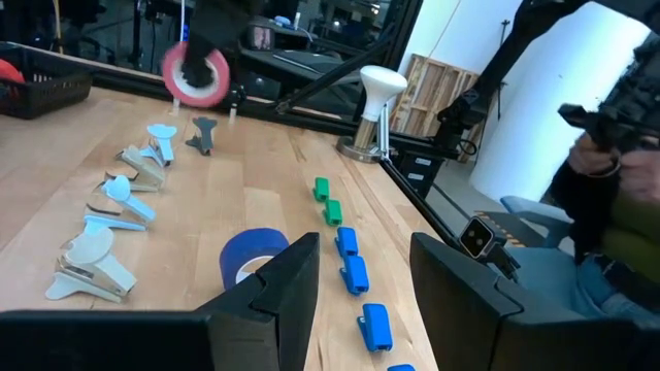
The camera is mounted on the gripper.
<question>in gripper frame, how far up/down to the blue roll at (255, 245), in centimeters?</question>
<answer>Down 6.9 centimetres</answer>
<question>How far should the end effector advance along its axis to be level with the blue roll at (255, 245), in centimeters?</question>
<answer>Approx. 12.1 centimetres</answer>
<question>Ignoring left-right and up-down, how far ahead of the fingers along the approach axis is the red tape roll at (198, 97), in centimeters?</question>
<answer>Approx. 25.0 centimetres</answer>
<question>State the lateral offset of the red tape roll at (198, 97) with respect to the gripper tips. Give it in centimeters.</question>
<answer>Left 14.7 centimetres</answer>
